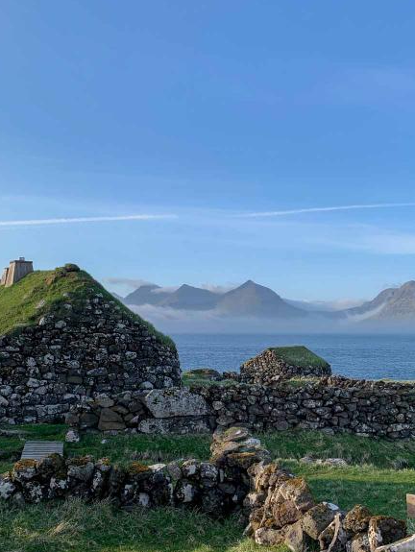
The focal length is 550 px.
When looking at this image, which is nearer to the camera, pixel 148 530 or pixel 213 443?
pixel 148 530

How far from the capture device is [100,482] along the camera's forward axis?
10226 mm

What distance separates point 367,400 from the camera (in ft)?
69.4

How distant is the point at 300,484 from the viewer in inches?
331

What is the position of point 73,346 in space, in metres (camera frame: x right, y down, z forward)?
(-5.37, 2.83, 21.72)

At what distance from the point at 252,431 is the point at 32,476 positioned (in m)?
10.9

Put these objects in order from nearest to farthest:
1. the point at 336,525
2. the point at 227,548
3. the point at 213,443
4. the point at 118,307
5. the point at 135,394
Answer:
the point at 336,525, the point at 227,548, the point at 213,443, the point at 135,394, the point at 118,307

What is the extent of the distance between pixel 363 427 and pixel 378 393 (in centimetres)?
153

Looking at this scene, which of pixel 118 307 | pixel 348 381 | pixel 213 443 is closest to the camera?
pixel 213 443

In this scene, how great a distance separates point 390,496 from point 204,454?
794 centimetres

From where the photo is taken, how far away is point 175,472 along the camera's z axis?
10556mm

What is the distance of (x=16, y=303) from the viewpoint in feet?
79.3

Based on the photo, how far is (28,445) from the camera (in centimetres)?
1678

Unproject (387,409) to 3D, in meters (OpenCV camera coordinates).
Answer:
(7.09, 5.28, 21.26)

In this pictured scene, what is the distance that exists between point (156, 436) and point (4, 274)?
612 inches

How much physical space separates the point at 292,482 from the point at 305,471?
16.0 ft

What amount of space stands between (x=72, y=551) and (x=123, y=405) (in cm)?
1084

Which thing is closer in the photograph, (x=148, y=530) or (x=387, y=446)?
(x=148, y=530)

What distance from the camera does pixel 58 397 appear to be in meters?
20.8

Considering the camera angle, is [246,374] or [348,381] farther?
[246,374]

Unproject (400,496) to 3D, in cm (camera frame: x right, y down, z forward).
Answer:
(378, 435, 1052)

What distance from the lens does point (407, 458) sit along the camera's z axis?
19282 mm

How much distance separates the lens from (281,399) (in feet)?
67.2
